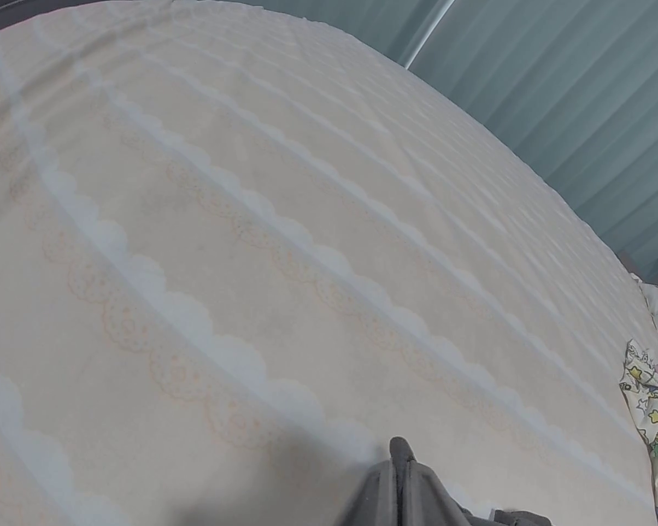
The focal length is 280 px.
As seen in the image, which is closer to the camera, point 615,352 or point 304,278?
point 304,278

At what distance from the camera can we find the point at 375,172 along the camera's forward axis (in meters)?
0.257

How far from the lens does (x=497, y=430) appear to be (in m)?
0.123

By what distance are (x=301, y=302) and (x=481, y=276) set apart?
16.0 centimetres

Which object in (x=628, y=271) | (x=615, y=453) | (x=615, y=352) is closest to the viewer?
(x=615, y=453)

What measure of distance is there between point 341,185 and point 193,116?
0.130 meters

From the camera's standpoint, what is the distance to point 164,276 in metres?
0.123

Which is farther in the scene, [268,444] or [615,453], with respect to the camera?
[615,453]

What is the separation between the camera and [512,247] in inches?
11.47

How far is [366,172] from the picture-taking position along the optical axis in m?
0.249

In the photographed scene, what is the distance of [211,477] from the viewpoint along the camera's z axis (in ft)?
0.257

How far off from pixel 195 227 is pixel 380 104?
0.389 metres

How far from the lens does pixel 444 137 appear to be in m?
0.464

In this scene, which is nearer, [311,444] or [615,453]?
[311,444]

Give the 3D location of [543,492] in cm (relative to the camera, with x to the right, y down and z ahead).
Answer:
(12.3, 13.4, 10.0)

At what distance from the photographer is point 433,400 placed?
0.410 ft

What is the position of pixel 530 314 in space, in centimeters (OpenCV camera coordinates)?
(18.1, 4.2, 21.3)

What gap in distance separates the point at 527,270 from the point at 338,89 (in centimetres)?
34.9

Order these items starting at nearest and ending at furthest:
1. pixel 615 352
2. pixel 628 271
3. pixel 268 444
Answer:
pixel 268 444, pixel 615 352, pixel 628 271

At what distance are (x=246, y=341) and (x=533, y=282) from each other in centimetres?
29.3

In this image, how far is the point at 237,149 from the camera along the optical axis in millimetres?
202

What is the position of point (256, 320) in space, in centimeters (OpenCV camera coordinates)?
(-3.3, 2.4, 12.4)

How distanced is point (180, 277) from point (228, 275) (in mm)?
22
